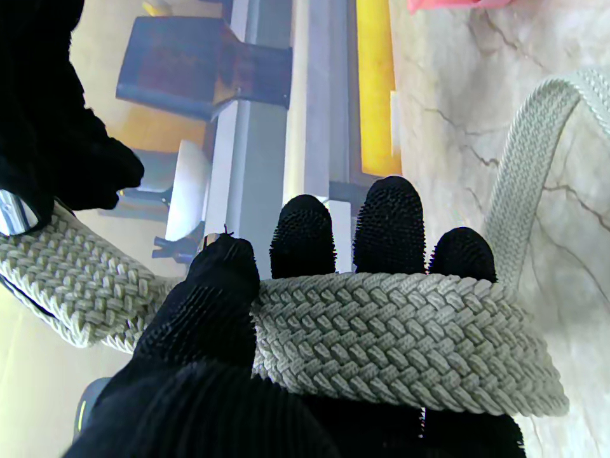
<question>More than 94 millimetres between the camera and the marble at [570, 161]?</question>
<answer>Yes</answer>
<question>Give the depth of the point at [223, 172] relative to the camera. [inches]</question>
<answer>About 18.9 inches</answer>
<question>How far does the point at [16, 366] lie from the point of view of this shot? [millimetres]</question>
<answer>About 353 millimetres</answer>
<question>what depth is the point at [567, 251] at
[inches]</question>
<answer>About 8.5 inches</answer>
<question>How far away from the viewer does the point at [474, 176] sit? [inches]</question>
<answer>About 13.1 inches</answer>
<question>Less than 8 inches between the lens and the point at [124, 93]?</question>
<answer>No</answer>
